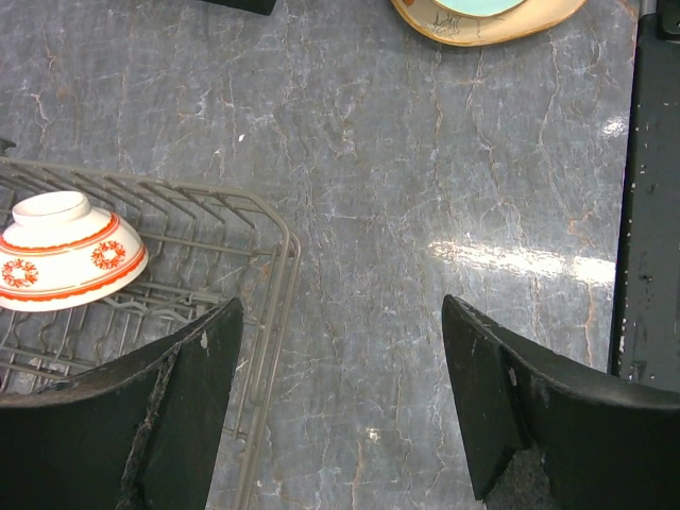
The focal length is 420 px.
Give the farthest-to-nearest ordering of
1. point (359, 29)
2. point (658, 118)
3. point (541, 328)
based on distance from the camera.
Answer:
point (359, 29)
point (658, 118)
point (541, 328)

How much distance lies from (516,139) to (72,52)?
0.475m

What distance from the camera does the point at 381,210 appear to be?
1.235 feet

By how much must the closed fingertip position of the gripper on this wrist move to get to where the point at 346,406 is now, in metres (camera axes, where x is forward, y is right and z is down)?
(0.197, 0.002, 0.106)

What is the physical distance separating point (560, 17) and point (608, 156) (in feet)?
0.430

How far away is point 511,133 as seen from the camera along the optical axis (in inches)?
14.86

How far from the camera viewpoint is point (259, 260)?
14.96 inches

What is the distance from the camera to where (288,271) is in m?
0.372

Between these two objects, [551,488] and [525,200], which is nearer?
[551,488]

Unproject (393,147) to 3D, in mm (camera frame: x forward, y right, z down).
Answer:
(387, 44, -102)

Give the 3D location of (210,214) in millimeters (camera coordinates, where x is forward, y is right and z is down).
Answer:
(394, -128, -40)

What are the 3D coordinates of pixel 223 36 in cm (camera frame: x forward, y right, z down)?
(43.3, -12.8, -23.0)

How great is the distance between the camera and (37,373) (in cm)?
37.4

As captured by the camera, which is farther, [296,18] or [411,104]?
[296,18]

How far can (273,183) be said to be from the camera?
39.3 cm

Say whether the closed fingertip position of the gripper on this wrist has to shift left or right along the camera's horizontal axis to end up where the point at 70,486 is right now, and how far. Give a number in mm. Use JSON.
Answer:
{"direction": "left", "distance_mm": 39}

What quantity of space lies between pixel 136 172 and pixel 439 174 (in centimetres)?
29.5

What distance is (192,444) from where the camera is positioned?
0.102 metres

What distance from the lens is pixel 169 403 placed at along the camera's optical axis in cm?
8.9

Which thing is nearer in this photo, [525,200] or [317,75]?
[525,200]

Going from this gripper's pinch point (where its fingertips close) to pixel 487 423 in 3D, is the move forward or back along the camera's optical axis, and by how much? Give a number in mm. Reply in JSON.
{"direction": "back", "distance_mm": 47}

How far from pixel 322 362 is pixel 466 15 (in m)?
0.335

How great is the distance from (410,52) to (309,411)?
0.347 metres

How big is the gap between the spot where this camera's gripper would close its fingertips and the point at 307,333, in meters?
0.220

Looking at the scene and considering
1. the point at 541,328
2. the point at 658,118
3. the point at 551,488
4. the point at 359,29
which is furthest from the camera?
the point at 359,29

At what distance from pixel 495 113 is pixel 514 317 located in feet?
0.613

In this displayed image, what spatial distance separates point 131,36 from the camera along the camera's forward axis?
0.447 m
